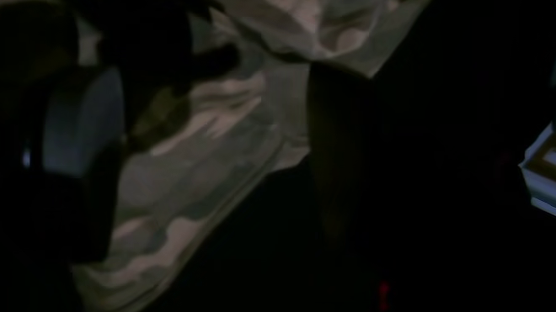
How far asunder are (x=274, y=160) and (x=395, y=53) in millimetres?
142

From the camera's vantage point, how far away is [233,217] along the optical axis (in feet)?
0.931

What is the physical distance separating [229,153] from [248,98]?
1.12 inches

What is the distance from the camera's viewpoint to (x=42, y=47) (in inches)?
5.58

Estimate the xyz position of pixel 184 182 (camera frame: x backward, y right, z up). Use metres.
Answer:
(-0.218, -0.045, -0.012)

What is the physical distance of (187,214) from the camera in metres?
0.227

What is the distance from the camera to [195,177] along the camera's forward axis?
0.220m

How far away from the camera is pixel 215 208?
23.9 centimetres

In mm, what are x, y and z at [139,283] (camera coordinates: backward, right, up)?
(-229, -69, -63)

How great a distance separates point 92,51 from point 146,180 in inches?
2.92

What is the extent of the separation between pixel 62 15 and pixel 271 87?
11.2 cm

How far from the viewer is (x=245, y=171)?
241 millimetres

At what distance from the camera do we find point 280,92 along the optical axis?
23.5 cm

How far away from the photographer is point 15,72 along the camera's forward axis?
5.51 inches

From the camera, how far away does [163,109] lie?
0.196 meters

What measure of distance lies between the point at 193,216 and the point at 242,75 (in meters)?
0.074

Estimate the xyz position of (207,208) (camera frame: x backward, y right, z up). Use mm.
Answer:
(-235, -36, -26)
